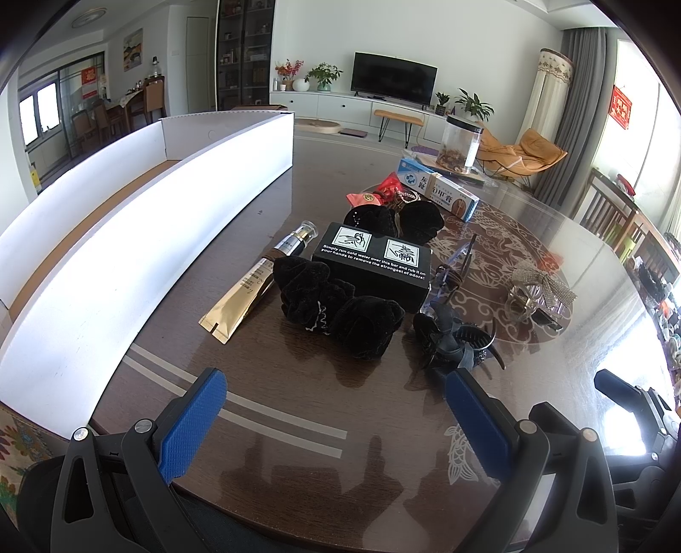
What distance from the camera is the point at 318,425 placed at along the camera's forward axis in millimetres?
157

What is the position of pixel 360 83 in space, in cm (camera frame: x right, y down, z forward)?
(29.3, -227.5, 211.8)

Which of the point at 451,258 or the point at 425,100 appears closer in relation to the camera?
the point at 451,258

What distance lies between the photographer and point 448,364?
16.5 centimetres

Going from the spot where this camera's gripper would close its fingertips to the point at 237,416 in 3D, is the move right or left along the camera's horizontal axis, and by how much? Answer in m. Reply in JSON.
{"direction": "left", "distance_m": 0.063}

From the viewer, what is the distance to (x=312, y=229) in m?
0.254

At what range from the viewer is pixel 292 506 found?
0.119 m

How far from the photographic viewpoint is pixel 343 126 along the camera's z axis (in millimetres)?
2419

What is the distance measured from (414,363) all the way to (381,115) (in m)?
2.673

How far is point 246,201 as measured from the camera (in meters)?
0.313

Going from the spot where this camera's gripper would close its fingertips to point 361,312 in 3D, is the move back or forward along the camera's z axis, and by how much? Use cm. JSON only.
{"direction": "forward", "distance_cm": 4.0}

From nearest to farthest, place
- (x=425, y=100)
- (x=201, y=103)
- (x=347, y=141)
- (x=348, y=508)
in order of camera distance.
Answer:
(x=348, y=508) < (x=347, y=141) < (x=425, y=100) < (x=201, y=103)

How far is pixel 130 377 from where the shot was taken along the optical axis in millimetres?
154

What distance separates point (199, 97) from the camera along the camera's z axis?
286.8 centimetres

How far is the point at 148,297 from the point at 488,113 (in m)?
3.096

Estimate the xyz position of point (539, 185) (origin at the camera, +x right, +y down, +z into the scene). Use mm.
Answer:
(2070, -1108, 1840)

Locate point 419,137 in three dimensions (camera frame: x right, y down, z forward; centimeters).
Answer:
(90.1, -166.1, 227.4)

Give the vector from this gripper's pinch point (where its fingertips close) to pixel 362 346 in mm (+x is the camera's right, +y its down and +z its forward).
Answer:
(20, -1, 37)

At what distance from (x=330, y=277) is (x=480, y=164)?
6.670ft

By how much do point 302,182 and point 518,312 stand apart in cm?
34.3

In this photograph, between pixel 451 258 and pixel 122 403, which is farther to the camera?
pixel 451 258

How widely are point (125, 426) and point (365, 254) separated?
0.787 ft

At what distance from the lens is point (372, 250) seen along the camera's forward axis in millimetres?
223

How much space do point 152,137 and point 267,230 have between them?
385mm

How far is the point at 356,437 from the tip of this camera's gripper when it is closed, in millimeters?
65

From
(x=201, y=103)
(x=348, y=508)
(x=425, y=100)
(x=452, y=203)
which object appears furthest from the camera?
(x=201, y=103)

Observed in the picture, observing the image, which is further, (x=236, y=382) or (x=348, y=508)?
(x=236, y=382)
